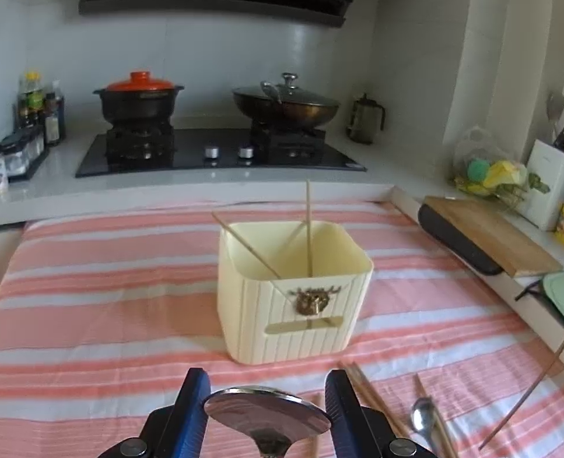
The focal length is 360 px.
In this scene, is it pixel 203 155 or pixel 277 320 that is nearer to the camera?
pixel 277 320

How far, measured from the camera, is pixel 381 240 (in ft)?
2.427

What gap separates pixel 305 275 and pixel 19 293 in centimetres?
43.8

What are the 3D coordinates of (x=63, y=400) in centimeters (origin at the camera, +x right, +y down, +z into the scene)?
(-23.8, 17.8, 30.4)

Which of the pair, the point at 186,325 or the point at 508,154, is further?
the point at 508,154

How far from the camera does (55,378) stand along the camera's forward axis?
1.069 ft

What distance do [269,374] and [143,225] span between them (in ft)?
1.344

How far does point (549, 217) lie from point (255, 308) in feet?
3.216

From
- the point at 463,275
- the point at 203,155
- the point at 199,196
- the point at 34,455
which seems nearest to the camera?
the point at 34,455

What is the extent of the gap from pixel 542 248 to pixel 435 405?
1.837 feet

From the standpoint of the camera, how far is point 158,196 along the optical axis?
716mm

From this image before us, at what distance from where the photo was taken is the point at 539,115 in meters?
0.875

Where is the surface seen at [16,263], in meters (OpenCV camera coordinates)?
(-0.461, 0.041, 0.502)

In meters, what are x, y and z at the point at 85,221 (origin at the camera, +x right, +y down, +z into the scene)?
(-0.392, -0.027, 0.649)

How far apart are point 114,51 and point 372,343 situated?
116.2 centimetres

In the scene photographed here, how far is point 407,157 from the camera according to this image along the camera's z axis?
118.4 cm

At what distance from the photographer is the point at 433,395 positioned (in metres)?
0.389

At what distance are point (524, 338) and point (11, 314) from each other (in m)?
0.829

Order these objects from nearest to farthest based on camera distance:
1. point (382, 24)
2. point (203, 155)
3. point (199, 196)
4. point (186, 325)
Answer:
point (186, 325)
point (199, 196)
point (203, 155)
point (382, 24)

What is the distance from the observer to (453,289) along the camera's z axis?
61.4 centimetres

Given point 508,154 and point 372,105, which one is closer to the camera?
point 508,154

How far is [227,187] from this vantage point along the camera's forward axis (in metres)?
0.766

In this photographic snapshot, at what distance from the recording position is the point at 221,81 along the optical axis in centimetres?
120.0
